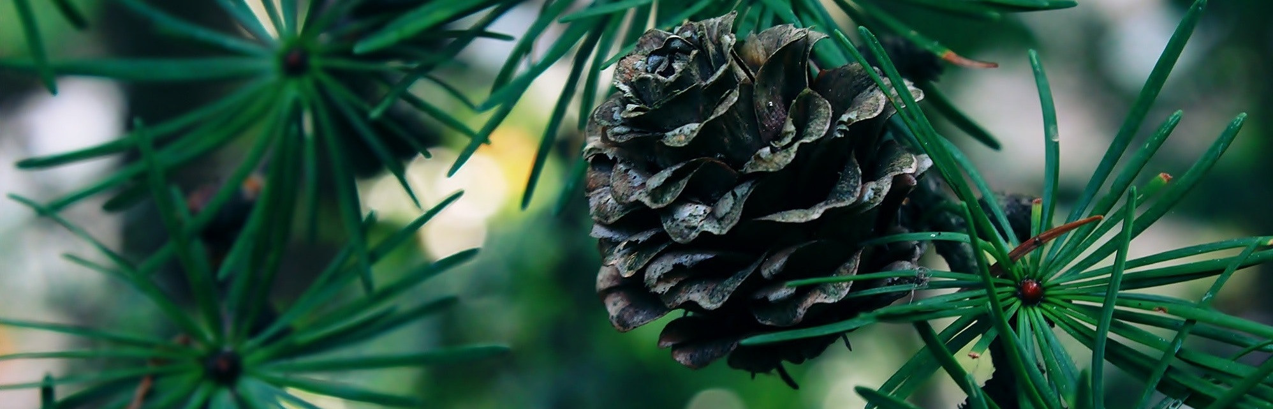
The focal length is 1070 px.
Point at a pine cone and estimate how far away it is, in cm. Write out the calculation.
Location: (742, 193)
Edges: (694, 22), (793, 361)
Size in pixels = sqrt((793 - 694)**2 + (361 - 22)**2) = 353 px
Actual size ~ 2.9 cm
Distance = focal length * actual size / size in pixels = 1070 * 2.9 / 353 = 8.8 cm
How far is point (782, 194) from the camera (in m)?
0.09
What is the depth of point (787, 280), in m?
0.09
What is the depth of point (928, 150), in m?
0.08
